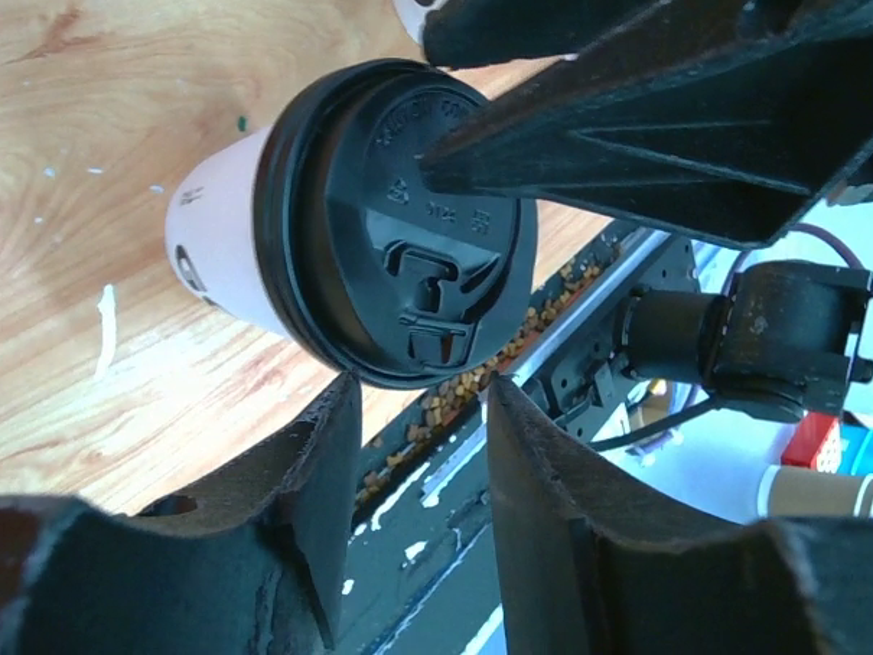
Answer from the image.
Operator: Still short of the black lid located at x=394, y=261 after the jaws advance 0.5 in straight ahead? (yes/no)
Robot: yes
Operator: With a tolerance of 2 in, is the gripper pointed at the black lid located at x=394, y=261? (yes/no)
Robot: yes
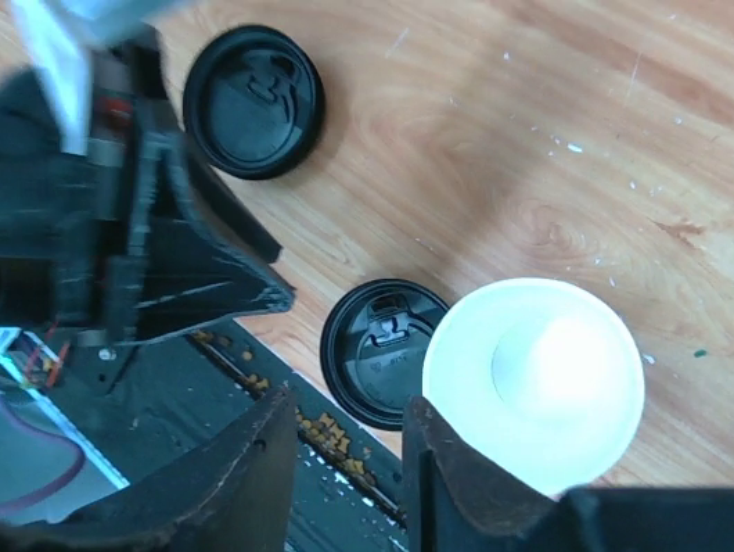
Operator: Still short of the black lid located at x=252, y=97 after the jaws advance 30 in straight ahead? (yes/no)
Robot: no
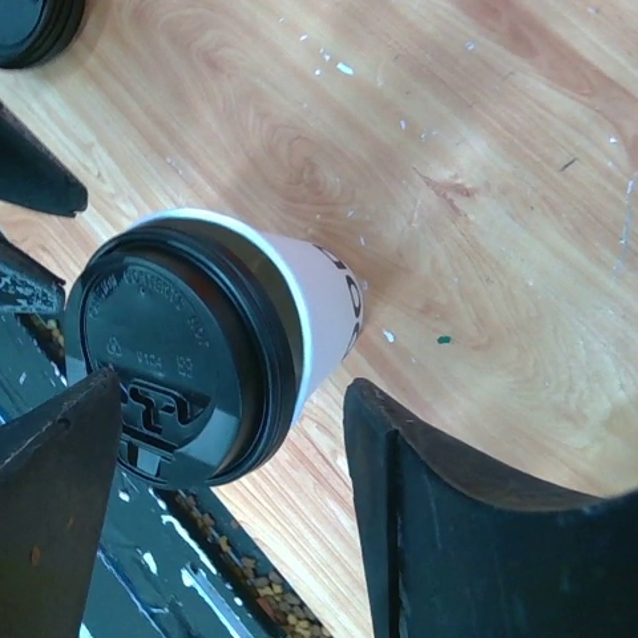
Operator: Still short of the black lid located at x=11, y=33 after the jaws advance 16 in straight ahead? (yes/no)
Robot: no
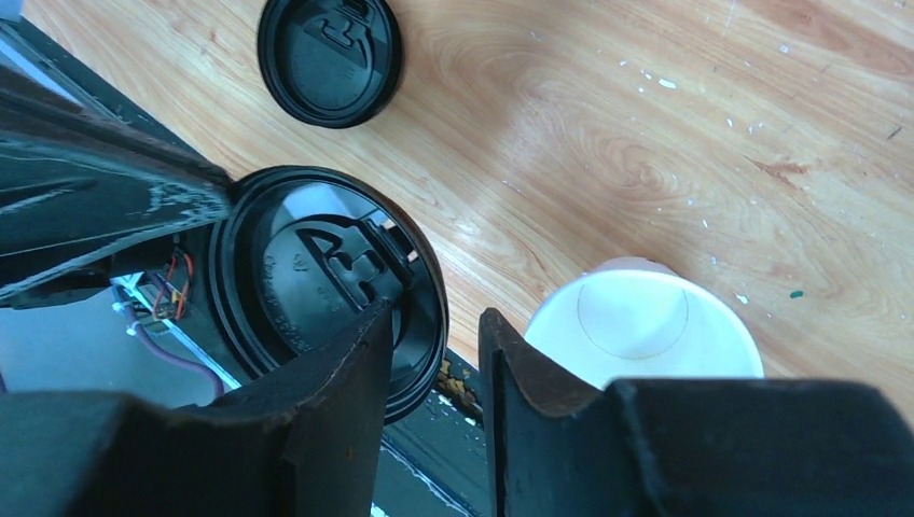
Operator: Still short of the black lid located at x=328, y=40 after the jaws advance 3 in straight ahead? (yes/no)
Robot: yes
